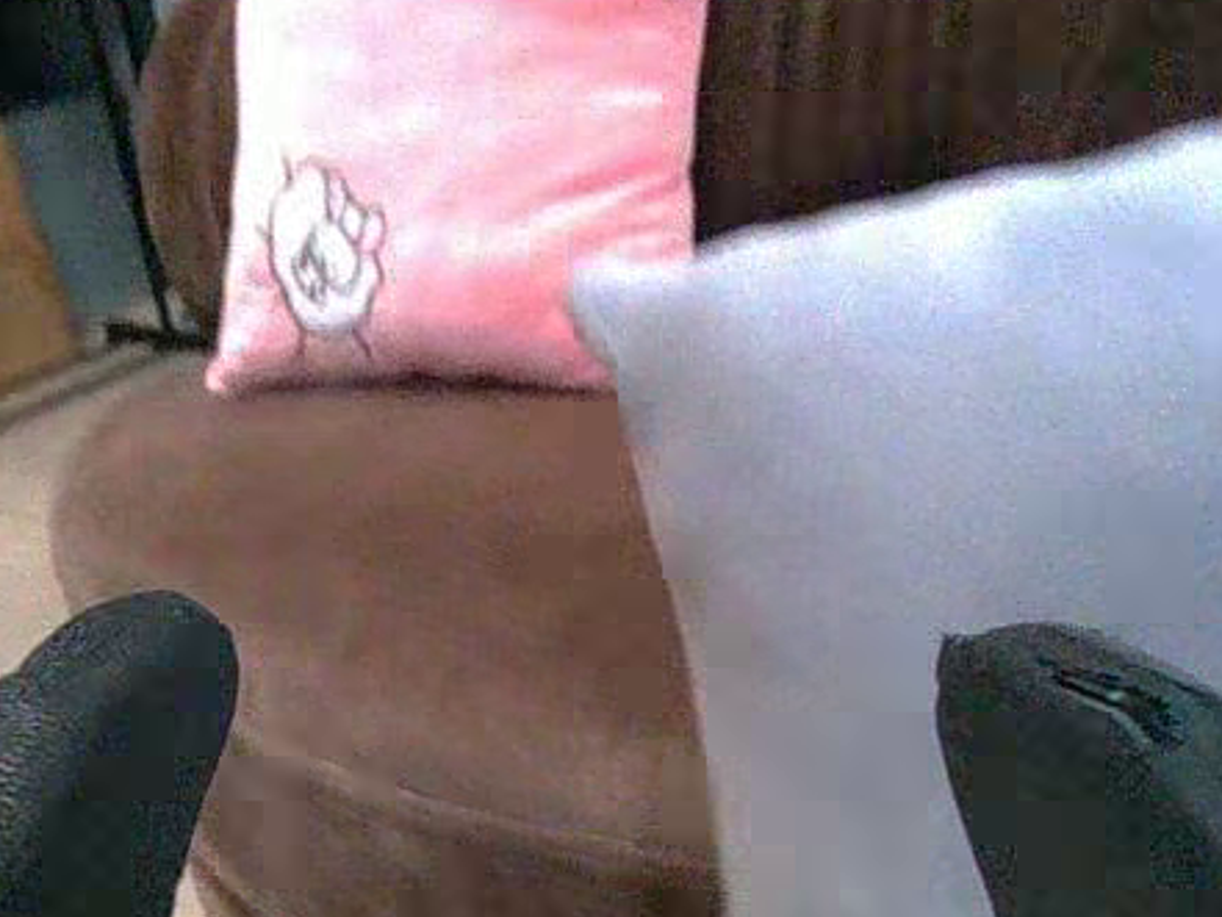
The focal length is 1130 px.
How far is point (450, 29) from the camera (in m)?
0.540
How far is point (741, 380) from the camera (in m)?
0.262
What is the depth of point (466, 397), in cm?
58.4
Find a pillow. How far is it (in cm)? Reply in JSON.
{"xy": [469, 87], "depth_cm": 54.3}
